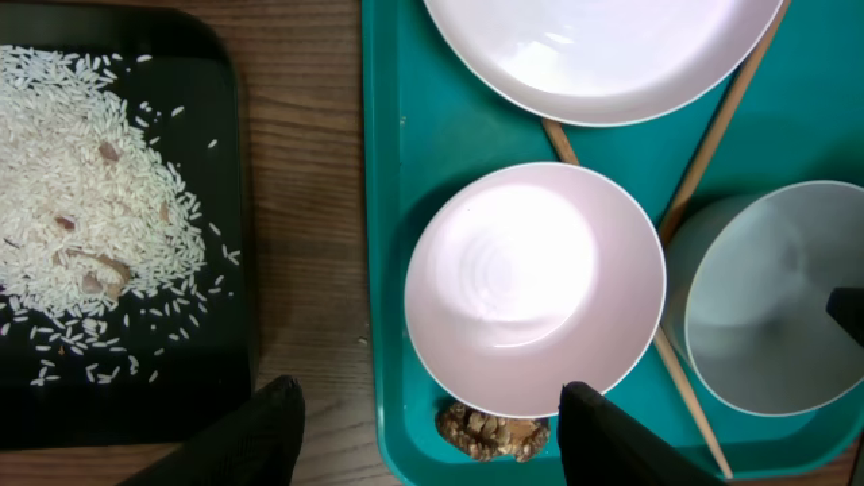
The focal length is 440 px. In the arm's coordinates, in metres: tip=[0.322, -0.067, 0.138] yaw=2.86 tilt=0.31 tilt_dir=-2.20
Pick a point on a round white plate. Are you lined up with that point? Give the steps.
Round white plate: pixel (601, 62)
Where the gripper would land: (404, 271)
Error right in the picture ~ 0.099 m
Error up in the picture ~ 0.104 m
Picture right, in the arm's axes = (cos(yaw), sin(yaw)) = (cos(2.86), sin(2.86)) = (-0.961, 0.278)
Picture up, in the arm's axes = (-sin(yaw), cos(yaw)) = (-0.278, -0.961)
Move = error right * picture right + error up * picture up = 0.099 * (-0.961, 0.278) + 0.104 * (-0.278, -0.961) = (-0.124, -0.072) m
New position = tip + move = (0.322, -0.067) + (-0.124, -0.072) = (0.198, -0.139) m
Distance to move = sqrt((-0.124)**2 + (-0.072)**2) = 0.143 m
Lined up (within 0.02 m)? 0.143 >= 0.02, so no
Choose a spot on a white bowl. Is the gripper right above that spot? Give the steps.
White bowl: pixel (535, 284)
Where the gripper would land: (404, 271)
Error right in the picture ~ 0.068 m
Error up in the picture ~ -0.009 m
Picture right, in the arm's axes = (cos(yaw), sin(yaw)) = (cos(2.86), sin(2.86)) = (-0.961, 0.278)
Picture up, in the arm's axes = (-sin(yaw), cos(yaw)) = (-0.278, -0.961)
Move = error right * picture right + error up * picture up = 0.068 * (-0.961, 0.278) + (-0.009) * (-0.278, -0.961) = (-0.063, 0.028) m
New position = tip + move = (0.322, -0.067) + (-0.063, 0.028) = (0.259, -0.039) m
Distance to move = sqrt((-0.063)**2 + 0.028**2) = 0.069 m
Lined up (within 0.02 m)? 0.069 >= 0.02, so no
